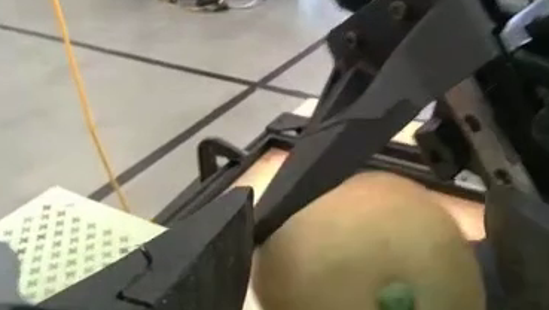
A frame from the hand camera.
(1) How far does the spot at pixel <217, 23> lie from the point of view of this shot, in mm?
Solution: 4073 millimeters
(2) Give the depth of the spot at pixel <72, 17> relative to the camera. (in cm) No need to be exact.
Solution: 428 centimeters
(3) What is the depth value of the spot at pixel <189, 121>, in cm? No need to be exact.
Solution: 264 centimeters
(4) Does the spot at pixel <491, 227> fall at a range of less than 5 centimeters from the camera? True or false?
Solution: False
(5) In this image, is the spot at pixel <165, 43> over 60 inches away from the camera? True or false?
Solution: True
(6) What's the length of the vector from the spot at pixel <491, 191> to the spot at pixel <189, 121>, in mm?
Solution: 2598 millimeters
